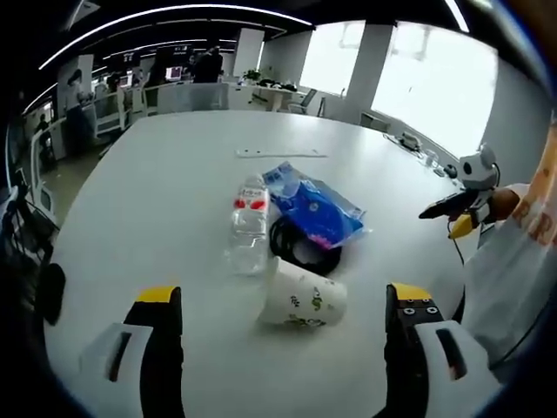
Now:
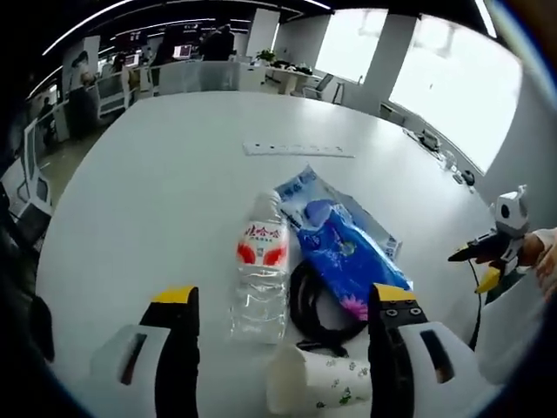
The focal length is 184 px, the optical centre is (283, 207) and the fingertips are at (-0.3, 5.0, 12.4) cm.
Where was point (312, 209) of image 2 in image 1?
[287, 187]
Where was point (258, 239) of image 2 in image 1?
[247, 196]
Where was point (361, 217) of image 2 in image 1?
[330, 194]
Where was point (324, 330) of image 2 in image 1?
[300, 263]
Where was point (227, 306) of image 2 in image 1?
[224, 250]
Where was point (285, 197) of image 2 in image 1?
[267, 181]
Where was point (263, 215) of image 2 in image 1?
[250, 183]
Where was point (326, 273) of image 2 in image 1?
[298, 221]
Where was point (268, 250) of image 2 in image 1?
[254, 201]
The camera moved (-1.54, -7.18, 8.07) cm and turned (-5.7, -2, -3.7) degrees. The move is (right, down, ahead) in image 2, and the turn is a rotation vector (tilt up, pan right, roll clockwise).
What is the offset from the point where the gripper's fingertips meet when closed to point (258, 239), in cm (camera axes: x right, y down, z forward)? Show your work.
Same point in image 1: (247, 196)
Lens distortion: small
Corrected for the turn = (247, 196) rotated by (5.7, 2, 3.7) degrees = (255, 175)
Disparity in y = 175 − 239 = -64 px
Pixels from centre = 175 − 207 = -32 px
Depth = (focal length × move down − pixels from centre × move ahead) / disparity = (184 × (-7.18) − (-32) × 8.07) / (-64) = (-1321.12 − (-258.24)) / (-64) = -1062.88 / (-64) = 16.6 cm
Right of the camera = (x − centre x) × depth / focal length = (258 − 283) × 16.6 / 184 = -2.3 cm
Down from the camera = (y − centre y) × depth / focal length = (239 − 207) × 16.6 / 184 = 2.9 cm
Offset = (right, down, depth) − fingertips = (-2.3, 2.9, 16.6) − (-0.3, 5.0, 12.4) = (-2.0, -2.1, 4.2) cm
Between the fingers? no
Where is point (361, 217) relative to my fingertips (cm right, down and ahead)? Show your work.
Same point in image 1: (330, 194)
Lens distortion: small
Corrected for the turn = (330, 194) rotated by (5.7, 2, 3.7) degrees = (339, 179)
Disparity in y = 179 − 217 = -38 px
Pixels from centre = 179 − 207 = -28 px
Depth = (focal length × move down − pixels from centre × move ahead) / disparity = (184 × (-7.18) − (-28) × 8.07) / (-38) = (-1321.12 − (-225.96)) / (-38) = -1095.16 / (-38) = 28.8 cm
Right of the camera ≈ 12.9 cm
Down from the camera ≈ 1.7 cm
Offset = (right, down, depth) − fingertips = (12.9, 1.7, 28.8) − (-0.3, 5.0, 12.4) = (13.2, -3.3, 16.4) cm
Between the fingers? no
